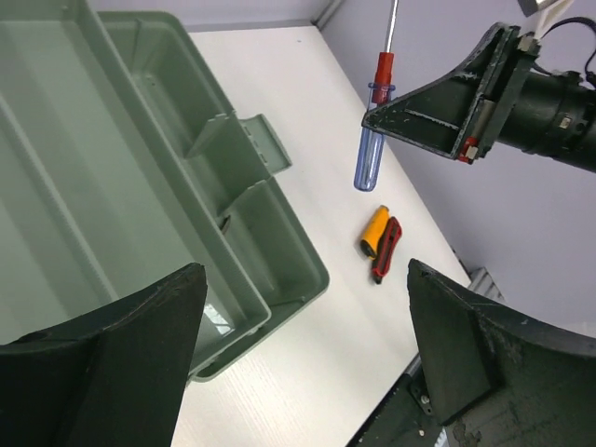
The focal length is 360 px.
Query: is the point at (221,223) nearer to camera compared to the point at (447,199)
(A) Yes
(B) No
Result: (A)
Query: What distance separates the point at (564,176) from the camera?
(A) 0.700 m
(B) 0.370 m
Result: (A)
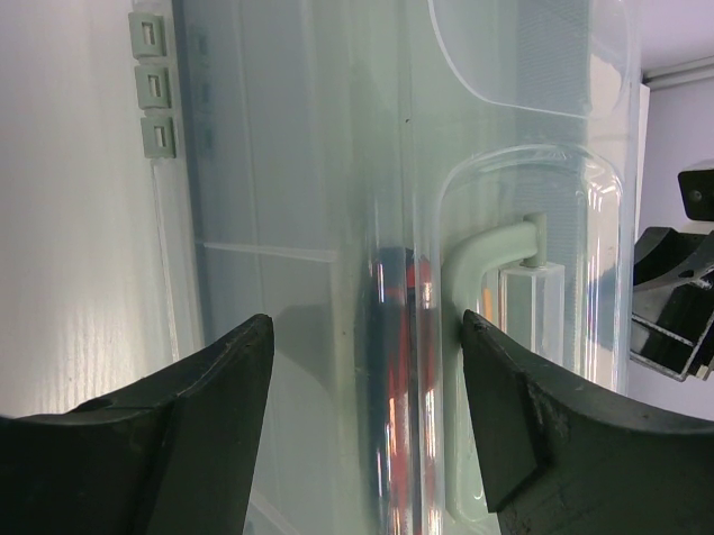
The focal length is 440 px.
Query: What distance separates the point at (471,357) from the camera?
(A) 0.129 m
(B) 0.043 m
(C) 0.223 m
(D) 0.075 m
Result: (A)
